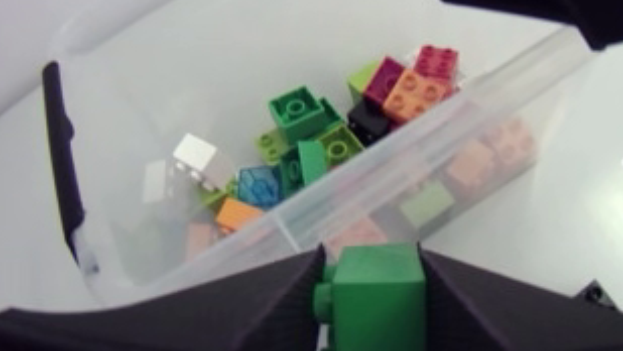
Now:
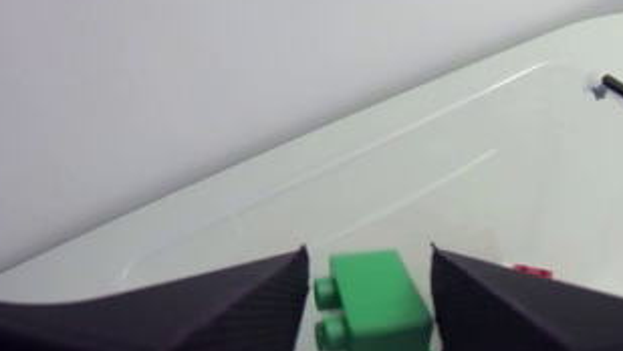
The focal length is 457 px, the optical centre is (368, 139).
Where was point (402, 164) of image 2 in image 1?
out of view
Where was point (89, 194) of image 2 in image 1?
[49, 41]
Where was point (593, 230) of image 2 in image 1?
hidden
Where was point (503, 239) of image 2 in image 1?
[404, 15]
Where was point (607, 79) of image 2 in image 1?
out of view
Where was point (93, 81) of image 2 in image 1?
out of view
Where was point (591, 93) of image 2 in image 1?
out of view
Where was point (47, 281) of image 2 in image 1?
[16, 128]
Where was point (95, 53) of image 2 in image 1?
out of view
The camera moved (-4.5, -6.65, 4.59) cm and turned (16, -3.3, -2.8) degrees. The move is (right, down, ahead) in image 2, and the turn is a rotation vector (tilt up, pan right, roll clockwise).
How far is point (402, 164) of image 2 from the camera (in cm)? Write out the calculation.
In image 1: out of view, so can't triangulate
Estimated depth: about 23.4 cm
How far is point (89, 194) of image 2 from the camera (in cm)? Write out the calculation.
In image 1: (49, 41)
Lens distortion: too large to triangulate
Estimated depth: about 43.8 cm
